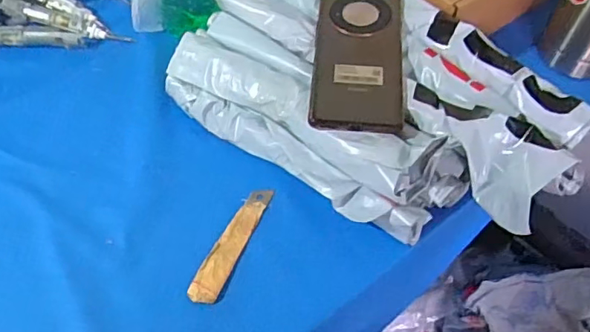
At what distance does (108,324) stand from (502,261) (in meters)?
0.749

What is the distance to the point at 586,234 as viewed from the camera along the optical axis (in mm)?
830

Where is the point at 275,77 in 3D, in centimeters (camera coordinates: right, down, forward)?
(-1.8, -7.7, 47.7)

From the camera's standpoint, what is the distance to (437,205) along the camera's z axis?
1.469 ft

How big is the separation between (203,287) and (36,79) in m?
0.286

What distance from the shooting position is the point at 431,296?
99.3 cm

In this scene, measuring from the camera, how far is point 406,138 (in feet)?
1.463

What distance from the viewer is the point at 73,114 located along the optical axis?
0.507 metres

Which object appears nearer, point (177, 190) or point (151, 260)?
point (151, 260)

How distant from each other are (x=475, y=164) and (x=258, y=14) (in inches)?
9.58

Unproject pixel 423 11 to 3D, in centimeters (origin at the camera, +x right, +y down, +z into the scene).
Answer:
(11.9, -14.2, 50.8)

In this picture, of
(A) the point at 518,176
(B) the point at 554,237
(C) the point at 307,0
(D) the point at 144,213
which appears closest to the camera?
(A) the point at 518,176

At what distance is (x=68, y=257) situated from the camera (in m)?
0.423

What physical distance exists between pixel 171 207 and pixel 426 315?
661 millimetres

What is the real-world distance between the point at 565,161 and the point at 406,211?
11.8cm

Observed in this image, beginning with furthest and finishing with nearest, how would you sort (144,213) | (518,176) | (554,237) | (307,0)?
(554,237)
(307,0)
(144,213)
(518,176)

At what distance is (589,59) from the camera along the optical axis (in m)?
0.574

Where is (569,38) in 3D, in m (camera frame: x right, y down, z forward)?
(0.282, -0.131, 0.572)

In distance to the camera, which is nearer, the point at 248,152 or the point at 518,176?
the point at 518,176

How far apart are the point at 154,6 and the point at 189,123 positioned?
0.144 meters

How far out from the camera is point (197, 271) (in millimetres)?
420

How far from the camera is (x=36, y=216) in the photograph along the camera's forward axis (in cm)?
43.9

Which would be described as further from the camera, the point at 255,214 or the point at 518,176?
the point at 255,214
